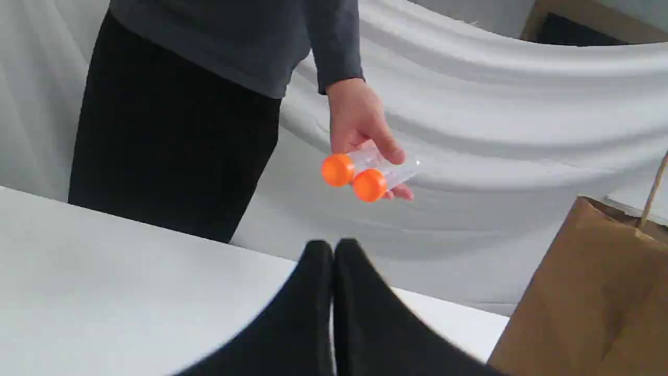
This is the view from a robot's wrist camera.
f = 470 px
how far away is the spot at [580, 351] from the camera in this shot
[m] 0.221 metres
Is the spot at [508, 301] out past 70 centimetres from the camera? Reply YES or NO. YES
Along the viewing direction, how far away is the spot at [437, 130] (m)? 1.249 metres
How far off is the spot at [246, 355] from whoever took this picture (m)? 0.066 metres
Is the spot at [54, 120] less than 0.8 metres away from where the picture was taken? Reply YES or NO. NO
